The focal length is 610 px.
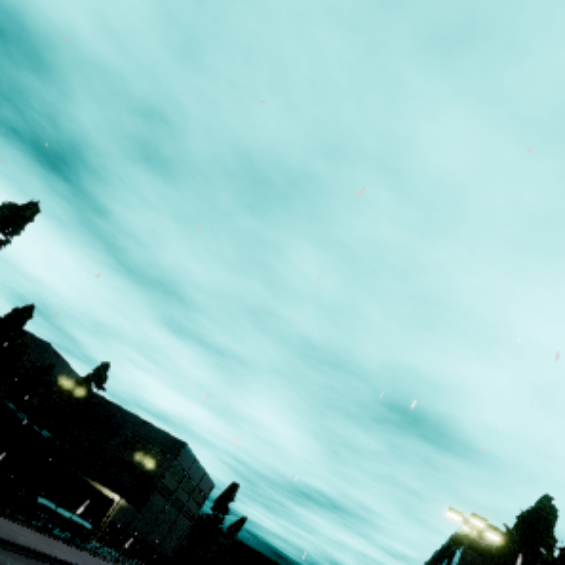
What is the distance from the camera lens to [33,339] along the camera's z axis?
261 feet

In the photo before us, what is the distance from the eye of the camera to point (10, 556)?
27438 mm

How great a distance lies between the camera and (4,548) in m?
28.4

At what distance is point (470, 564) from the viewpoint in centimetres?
4568

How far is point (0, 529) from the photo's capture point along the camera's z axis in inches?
1251
